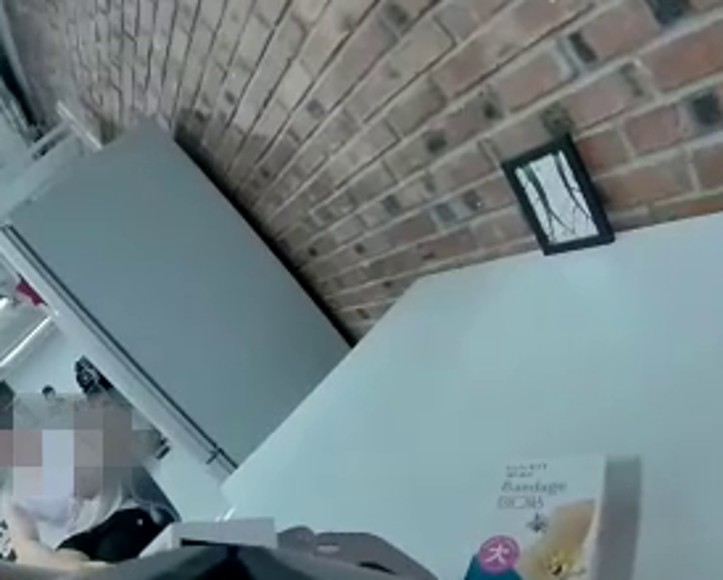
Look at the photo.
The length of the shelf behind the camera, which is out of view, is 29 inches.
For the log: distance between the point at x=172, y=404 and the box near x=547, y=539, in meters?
My estimate is 0.91 meters.

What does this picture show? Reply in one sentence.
A tilted view of a room with a brick wall, a large grey cabinet-like object, a white surface holding a bandage box and a small black-framed picture, and a person with a blurred face at the lower left.

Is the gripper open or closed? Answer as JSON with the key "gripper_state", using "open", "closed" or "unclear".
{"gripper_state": "unclear"}

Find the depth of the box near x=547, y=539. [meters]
The depth is 0.25 meters.

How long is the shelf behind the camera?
The shelf behind the camera is 29 inches long.

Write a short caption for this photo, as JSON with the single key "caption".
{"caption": "Bandage box and framed picture on a white surface beside a brick wall"}

